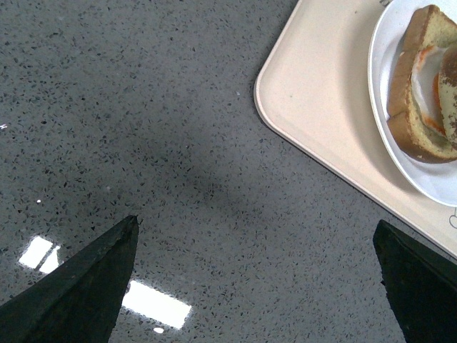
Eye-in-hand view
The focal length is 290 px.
The plate at (435, 180) — how far ahead of the fingertips along the approach axis? In metres, please. Number only.
0.169
The fried egg at (427, 62) — how far ahead of the fingertips along the approach axis? In metres, please. Number only.
0.206
Where is the plate at (435, 180) left-right relative to the gripper fingers, and how far? In metres, please. Number only. Count right as positive.
0.203
To center the fried egg at (427, 62) on the gripper's axis, what sideways and vertical motion is required? In metres, please. Number only. Positive means right and up.
(0.179, 0.029)
